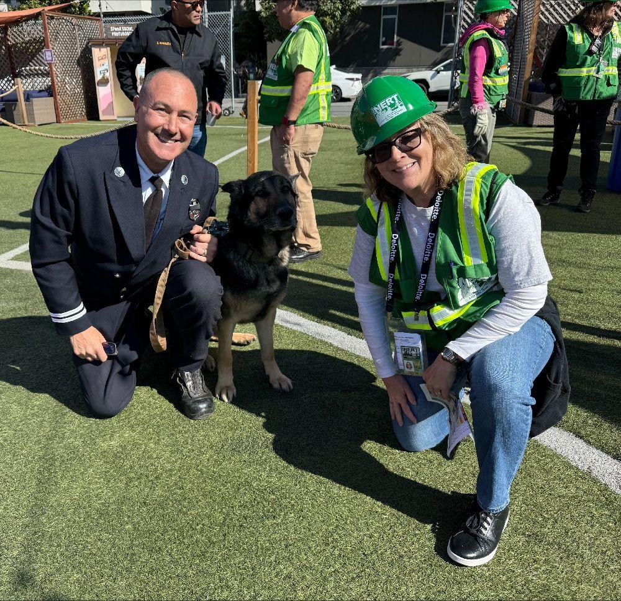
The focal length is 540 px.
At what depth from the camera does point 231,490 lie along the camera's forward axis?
2346 mm

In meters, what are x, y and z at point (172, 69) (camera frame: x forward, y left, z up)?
(2.60, 0.67, 1.12)

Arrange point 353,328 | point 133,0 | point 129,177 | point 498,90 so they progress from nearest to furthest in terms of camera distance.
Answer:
point 129,177 < point 353,328 < point 498,90 < point 133,0

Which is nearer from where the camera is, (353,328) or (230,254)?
(230,254)

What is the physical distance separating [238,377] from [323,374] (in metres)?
0.53

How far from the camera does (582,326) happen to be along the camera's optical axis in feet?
12.1

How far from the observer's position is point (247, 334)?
3.79 meters

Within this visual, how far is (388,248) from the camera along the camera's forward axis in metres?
2.26

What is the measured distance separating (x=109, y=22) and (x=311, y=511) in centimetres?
2415

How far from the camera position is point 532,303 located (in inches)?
79.9

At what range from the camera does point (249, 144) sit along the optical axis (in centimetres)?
545

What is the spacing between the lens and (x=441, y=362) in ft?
6.95

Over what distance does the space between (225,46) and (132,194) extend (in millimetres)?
19844

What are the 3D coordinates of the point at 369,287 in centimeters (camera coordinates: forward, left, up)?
(240, -26, 6)

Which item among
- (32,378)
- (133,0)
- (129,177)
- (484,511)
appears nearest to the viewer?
(484,511)

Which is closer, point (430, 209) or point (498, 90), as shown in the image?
point (430, 209)

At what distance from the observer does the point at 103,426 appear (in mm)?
2791

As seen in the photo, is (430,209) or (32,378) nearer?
(430,209)

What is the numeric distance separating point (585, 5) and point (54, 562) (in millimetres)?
6845

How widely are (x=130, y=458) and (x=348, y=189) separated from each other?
6.26m

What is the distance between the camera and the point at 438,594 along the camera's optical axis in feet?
6.08

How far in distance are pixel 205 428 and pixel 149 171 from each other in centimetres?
136

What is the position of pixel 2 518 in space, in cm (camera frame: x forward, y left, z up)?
(219, 126, -89)
